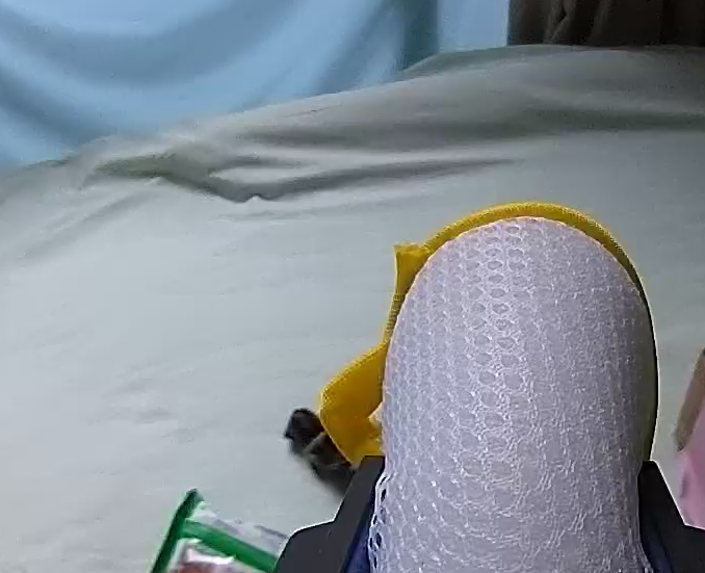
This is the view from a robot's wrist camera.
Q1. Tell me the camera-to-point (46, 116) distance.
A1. 0.99 m.

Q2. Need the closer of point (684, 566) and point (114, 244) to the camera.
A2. Point (684, 566).

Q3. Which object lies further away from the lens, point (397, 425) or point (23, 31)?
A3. Point (23, 31).

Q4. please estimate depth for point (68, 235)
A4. 0.77 m.

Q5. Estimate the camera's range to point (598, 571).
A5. 0.07 m.

